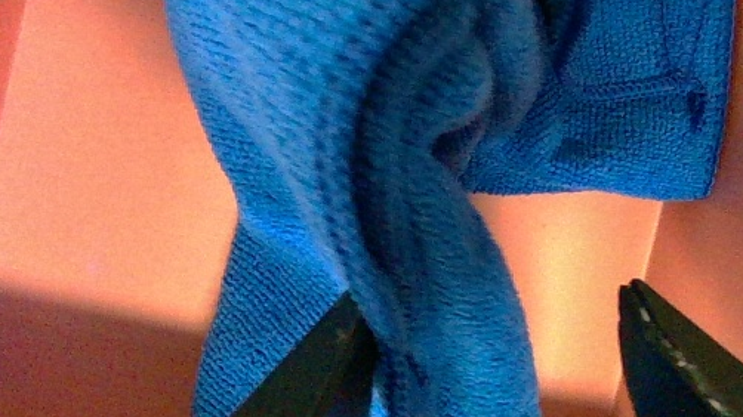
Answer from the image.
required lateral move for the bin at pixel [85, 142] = left
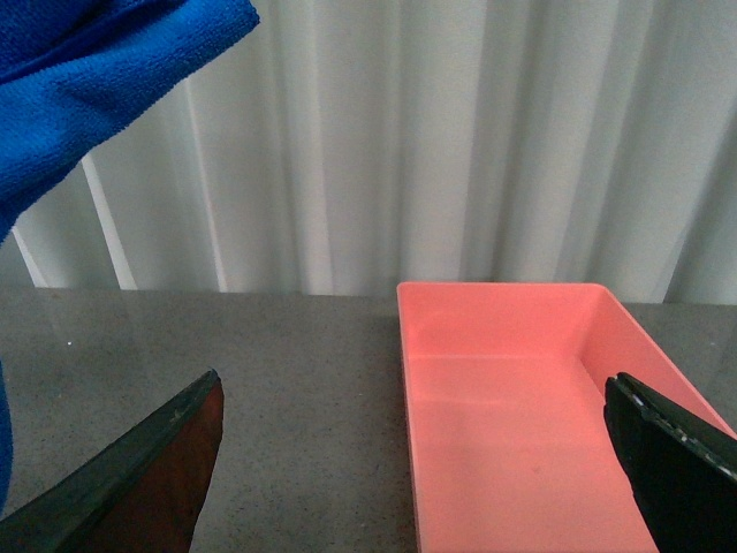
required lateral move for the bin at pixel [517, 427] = right
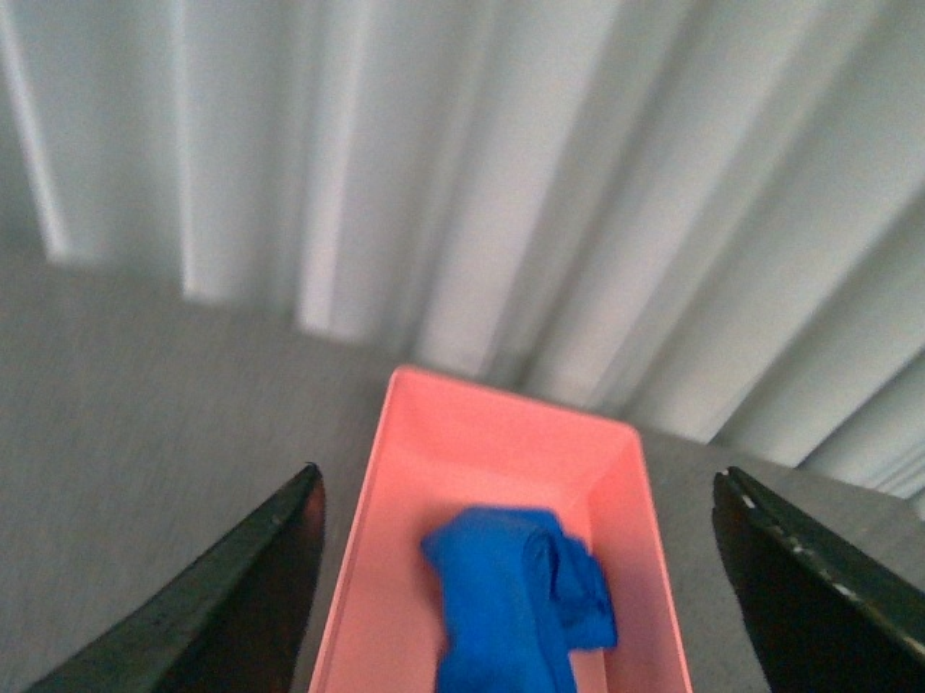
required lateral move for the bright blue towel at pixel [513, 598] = right
